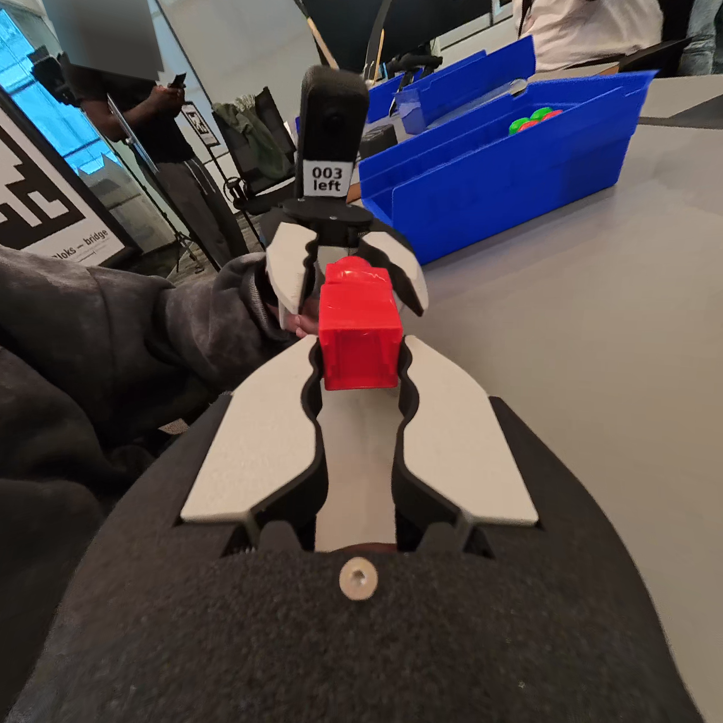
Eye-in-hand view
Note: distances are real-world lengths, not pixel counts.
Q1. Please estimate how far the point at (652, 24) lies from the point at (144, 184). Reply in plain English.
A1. 14.6 ft or so.

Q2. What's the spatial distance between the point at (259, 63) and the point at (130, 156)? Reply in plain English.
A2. Around 6.5 ft, point to point.

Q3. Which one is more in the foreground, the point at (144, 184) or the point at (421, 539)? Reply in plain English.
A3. The point at (421, 539).

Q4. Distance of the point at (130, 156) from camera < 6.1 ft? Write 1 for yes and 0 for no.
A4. 0

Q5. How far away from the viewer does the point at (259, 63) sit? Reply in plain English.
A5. The camera is 12.7 ft from the point at (259, 63).

